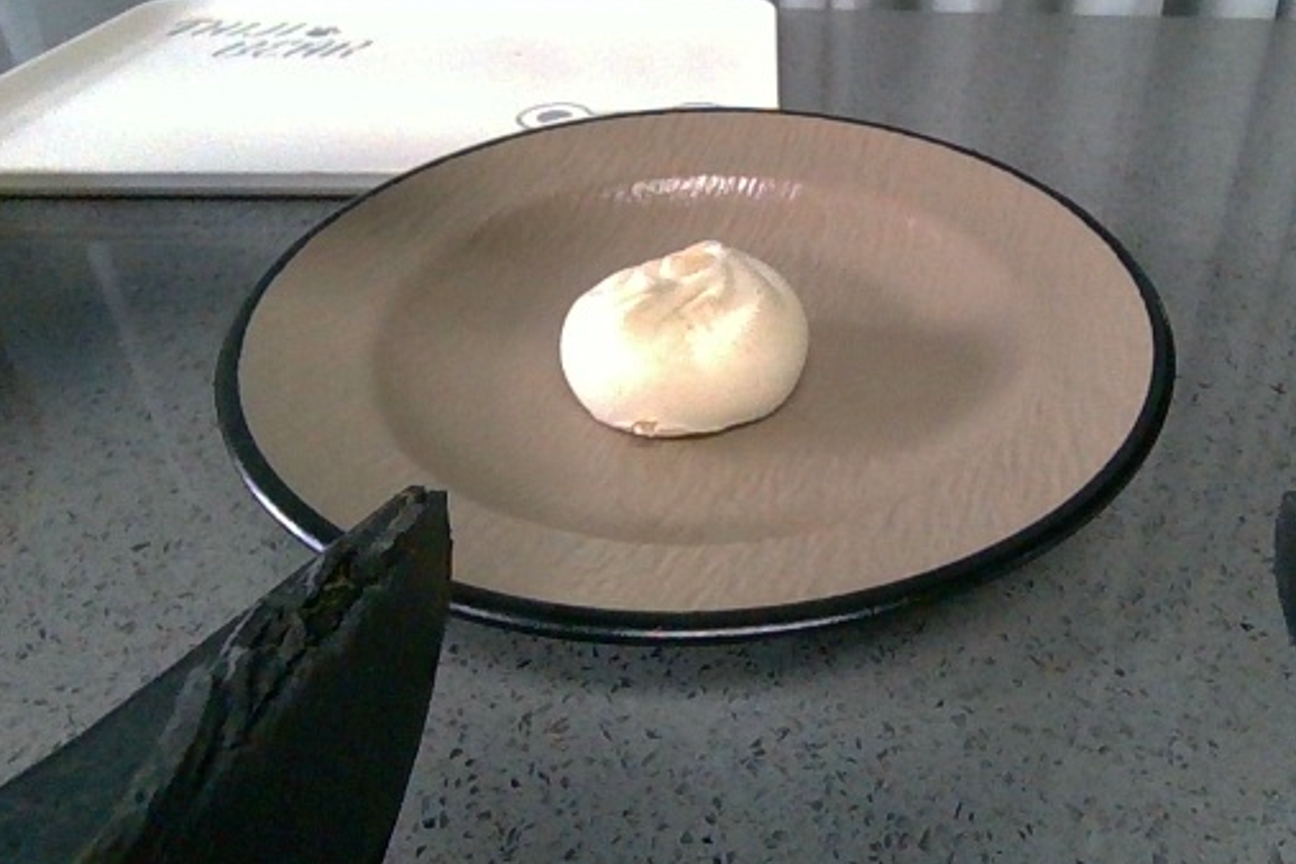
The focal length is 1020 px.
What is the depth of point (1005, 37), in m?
0.609
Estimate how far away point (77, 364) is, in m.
0.307
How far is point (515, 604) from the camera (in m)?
0.164
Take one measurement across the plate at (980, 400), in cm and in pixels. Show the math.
Real size ≈ 20.4 cm
Edges: (218, 375), (1172, 375)
Apparent size = 1172 − 218 = 954 px
